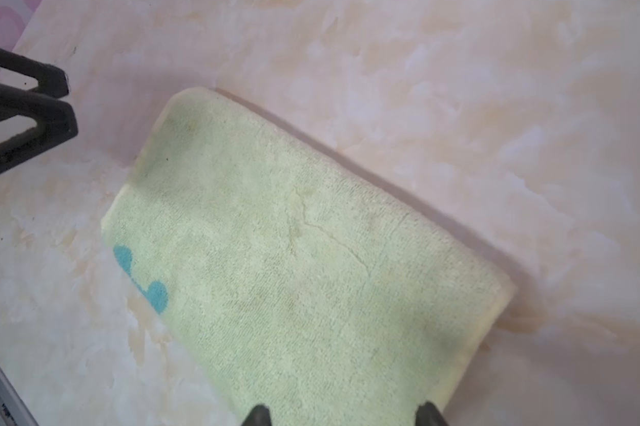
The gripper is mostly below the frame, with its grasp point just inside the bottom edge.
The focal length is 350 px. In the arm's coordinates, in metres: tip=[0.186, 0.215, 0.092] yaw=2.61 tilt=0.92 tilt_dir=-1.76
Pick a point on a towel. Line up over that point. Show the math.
Towel: at (302, 265)
Where the gripper would land: (393, 403)
Gap right in the picture ~ -0.046 m
Gap up in the picture ~ 0.062 m
Picture right, in the arm's axes = (cos(yaw), sin(yaw)) = (cos(2.61), sin(2.61)) = (-0.862, 0.507)
Picture up, in the arm's axes = (-sin(yaw), cos(yaw)) = (-0.507, -0.862)
Move = gap right * picture right + gap up * picture up = -0.046 * (-0.862, 0.507) + 0.062 * (-0.507, -0.862) = (0.008, -0.077) m
Target = tip + move = (0.186, 0.215) + (0.008, -0.077) = (0.194, 0.138) m
Distance to move = sqrt(0.008**2 + (-0.077)**2) = 0.077 m
Lined up before the move (within 0.02 m)? 0.077 >= 0.02, so no
